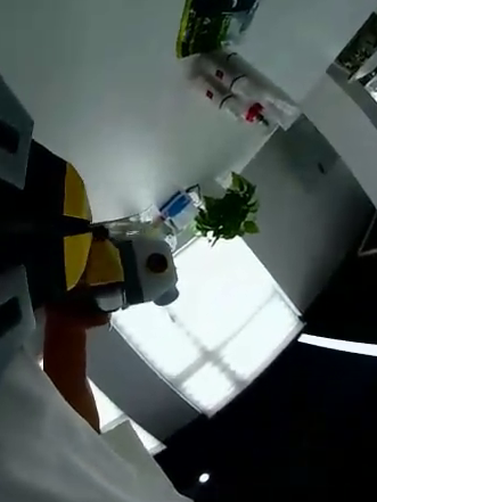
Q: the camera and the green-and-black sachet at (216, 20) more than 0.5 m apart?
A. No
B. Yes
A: A.
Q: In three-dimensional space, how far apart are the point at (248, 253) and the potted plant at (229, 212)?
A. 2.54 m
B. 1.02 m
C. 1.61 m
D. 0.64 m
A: C.
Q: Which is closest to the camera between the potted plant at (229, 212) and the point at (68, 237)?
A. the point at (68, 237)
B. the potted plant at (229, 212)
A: A.
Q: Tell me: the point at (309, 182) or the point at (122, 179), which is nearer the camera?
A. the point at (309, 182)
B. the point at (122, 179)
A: B.
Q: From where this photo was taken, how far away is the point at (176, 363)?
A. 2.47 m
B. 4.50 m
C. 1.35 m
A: A.
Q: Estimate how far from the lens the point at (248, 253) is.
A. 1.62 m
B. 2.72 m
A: B.
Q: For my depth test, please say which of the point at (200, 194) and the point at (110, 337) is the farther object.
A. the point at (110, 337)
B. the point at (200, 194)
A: A.
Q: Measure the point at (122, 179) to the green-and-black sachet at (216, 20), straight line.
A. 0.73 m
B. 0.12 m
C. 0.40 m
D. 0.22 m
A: C.
